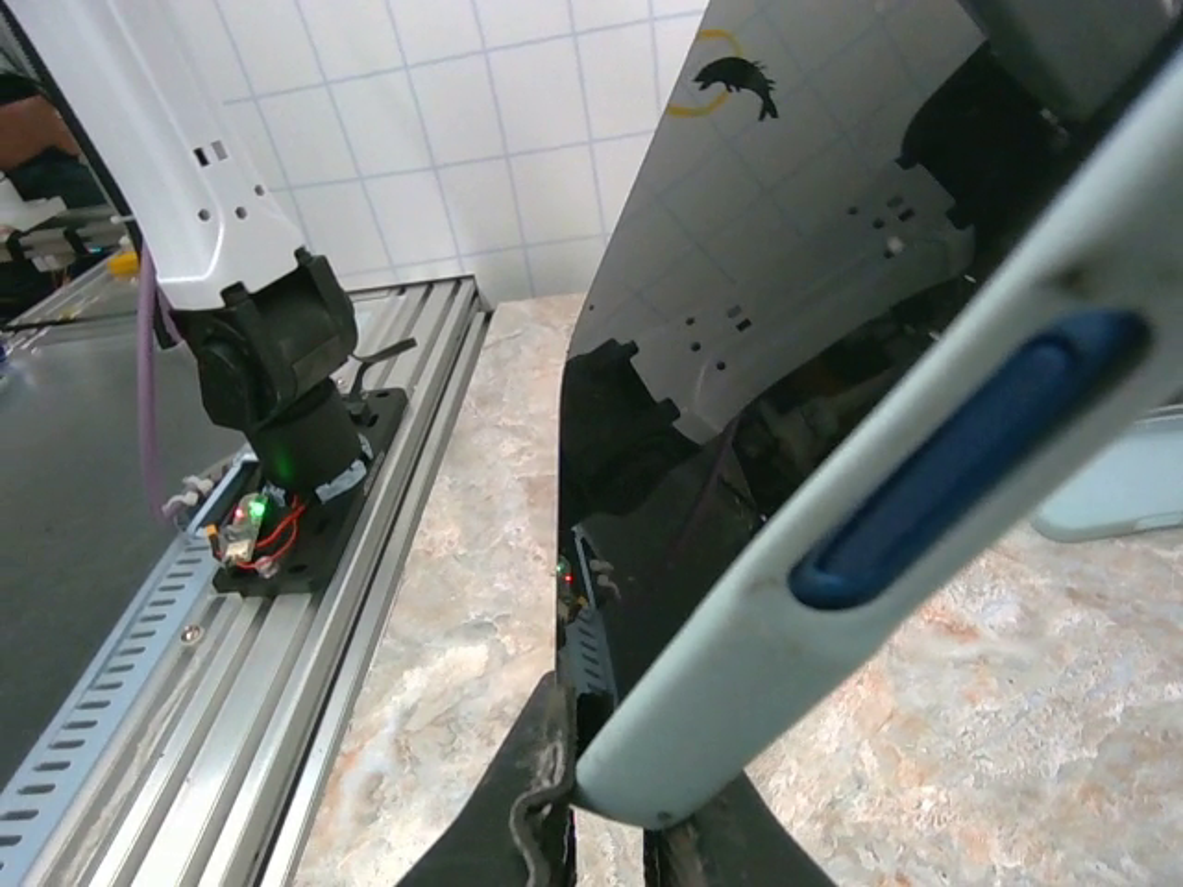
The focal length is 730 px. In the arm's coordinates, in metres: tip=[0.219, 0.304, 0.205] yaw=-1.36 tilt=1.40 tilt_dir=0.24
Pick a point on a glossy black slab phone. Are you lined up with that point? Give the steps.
Glossy black slab phone: pixel (740, 368)
Where the gripper would land, going straight down: below the picture
Error right in the picture: about 0.024 m
Error up in the picture: about 0.052 m
Picture right, in the arm's axes = (cos(yaw), sin(yaw)) = (cos(-1.36), sin(-1.36)) = (0.209, -0.978)
Picture up, in the arm's axes = (-sin(yaw), cos(yaw)) = (0.978, 0.209)
Move = error right * picture right + error up * picture up = 0.024 * (0.209, -0.978) + 0.052 * (0.978, 0.209) = (0.056, -0.013) m
New position = tip + move = (0.219, 0.304) + (0.056, -0.013) = (0.275, 0.291) m
Length of the move = sqrt(0.056^2 + (-0.013)^2) = 0.057 m
Lined up (within 0.02 m)? 0.057 >= 0.02, so no
